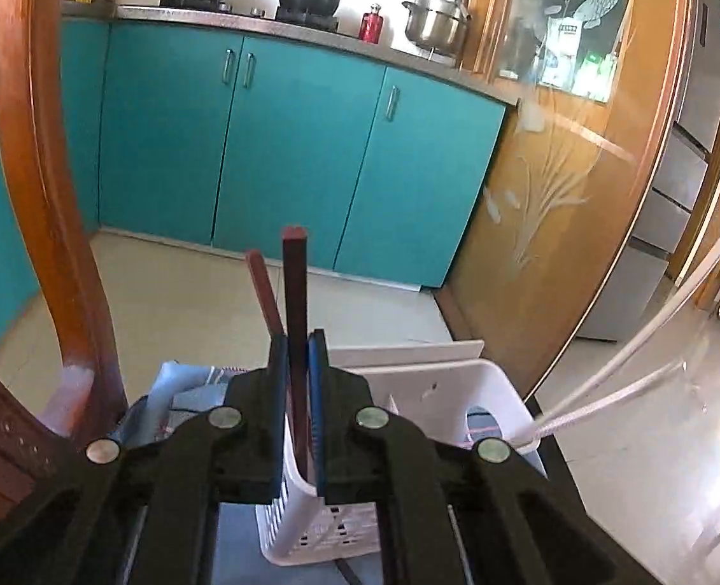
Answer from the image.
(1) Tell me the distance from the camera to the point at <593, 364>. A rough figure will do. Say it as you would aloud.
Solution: one hundred thirty-eight centimetres
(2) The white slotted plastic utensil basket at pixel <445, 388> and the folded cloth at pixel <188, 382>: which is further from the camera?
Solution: the folded cloth
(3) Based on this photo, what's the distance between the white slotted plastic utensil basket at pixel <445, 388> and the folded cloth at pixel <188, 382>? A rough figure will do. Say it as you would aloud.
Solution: twenty-two centimetres
